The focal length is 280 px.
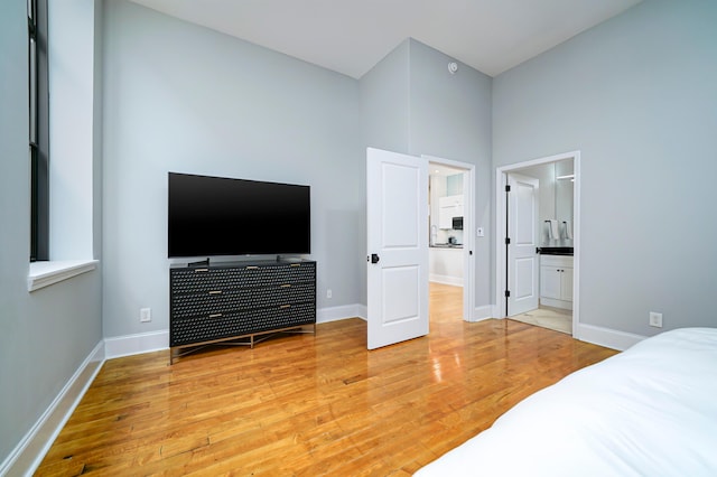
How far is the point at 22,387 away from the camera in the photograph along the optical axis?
4.38 ft

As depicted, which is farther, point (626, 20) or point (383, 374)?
point (626, 20)

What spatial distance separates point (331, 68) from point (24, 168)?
3.38m

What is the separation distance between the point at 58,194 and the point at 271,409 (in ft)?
7.64

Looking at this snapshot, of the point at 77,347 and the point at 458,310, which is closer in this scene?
the point at 77,347

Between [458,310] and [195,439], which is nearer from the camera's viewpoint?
[195,439]

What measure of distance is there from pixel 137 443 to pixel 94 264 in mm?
1533

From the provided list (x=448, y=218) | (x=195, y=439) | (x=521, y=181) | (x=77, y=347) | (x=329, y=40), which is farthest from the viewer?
(x=448, y=218)

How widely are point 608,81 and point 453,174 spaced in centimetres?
462

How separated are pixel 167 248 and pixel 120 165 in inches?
34.7

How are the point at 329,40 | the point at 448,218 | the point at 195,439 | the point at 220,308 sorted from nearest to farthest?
the point at 195,439
the point at 220,308
the point at 329,40
the point at 448,218

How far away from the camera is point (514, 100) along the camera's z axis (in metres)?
3.81

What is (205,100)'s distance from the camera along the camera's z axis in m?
3.05

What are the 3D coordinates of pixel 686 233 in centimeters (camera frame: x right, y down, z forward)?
(289, -4, 249)

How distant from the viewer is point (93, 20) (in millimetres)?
2316

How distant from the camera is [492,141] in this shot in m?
4.08

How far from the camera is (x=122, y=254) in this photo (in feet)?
8.89

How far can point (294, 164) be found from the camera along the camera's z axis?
3.56 m

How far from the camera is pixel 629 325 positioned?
9.19ft

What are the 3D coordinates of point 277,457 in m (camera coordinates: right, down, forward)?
(-0.42, 1.14, 1.47)

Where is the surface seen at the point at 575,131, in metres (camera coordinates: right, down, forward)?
(2.46, -1.22, 3.21)

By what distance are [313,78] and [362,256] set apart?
247 cm

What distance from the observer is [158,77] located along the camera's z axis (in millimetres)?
2844
